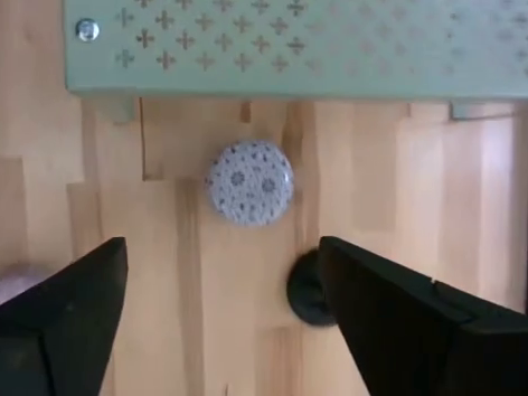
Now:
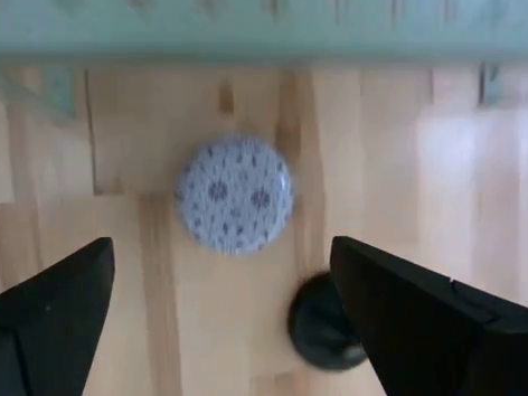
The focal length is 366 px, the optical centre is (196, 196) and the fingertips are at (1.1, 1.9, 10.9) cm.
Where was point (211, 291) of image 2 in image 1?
[228, 256]
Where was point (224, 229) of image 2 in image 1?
[241, 207]
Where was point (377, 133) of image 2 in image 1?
[364, 141]
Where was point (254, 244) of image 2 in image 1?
[263, 219]
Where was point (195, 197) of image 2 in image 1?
[220, 182]
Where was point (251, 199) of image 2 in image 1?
[262, 186]
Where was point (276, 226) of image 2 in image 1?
[280, 207]
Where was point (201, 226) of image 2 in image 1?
[224, 204]
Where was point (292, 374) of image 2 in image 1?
[288, 328]
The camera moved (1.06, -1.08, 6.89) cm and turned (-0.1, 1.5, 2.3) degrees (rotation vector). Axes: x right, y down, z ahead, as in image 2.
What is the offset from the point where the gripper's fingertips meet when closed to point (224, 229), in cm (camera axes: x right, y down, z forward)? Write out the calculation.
Same point in image 1: (241, 207)
Lens distortion: small
With the camera's turn undone = (241, 207) rotated by (0.1, -1.5, -2.3) degrees = (232, 205)
Disparity in y = 205 - 229 = -24 px
Pixels from centre = 205 - 196 = 9 px
Depth = (focal length * move down - pixels from centre * move ahead) / disparity = (366 * (-1.08) - 9 * 6.89) / (-24) = (-395.28 - 62.01) / (-24) = -457.29 / (-24) = 19.1 cm
Right of the camera = (x - centre x) * depth / focal length = (224 - 196) * 19.1 / 366 = 1.5 cm
Down from the camera = (y - centre y) * depth / focal length = (229 - 196) * 19.1 / 366 = 1.7 cm
Offset = (right, down, depth) - fingertips = (1.5, 1.7, 19.1) - (1.1, 1.9, 10.9) = (0.4, -0.2, 8.2) cm
Would the fingertips close on that exact spot? no
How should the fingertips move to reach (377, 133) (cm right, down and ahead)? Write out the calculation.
Same point in image 1: (364, 141)
Lens distortion: small
With the camera's turn undone = (364, 141) rotated by (0.1, -1.5, -2.3) degrees = (350, 135)
Disparity in x = 350 - 377 = -27 px
Pixels from centre = 350 - 196 = 154 px
Depth = (focal length * move right - pixels from centre * move ahead) / disparity = (366 * 1.06 - 154 * 6.89) / (-27) = (387.96 - 1061.06) / (-27) = -673.1 / (-27) = 24.9 cm
Right of the camera = (x - centre x) * depth / focal length = (377 - 196) * 24.9 / 366 = 12.3 cm
Down from the camera = (y - centre y) * depth / focal length = (133 - 196) * 24.9 / 366 = -4.3 cm
Offset = (right, down, depth) - fingertips = (12.3, -4.3, 24.9) - (1.1, 1.9, 10.9) = (11.2, -6.2, 14.0) cm
Would the fingertips close on that exact spot? no
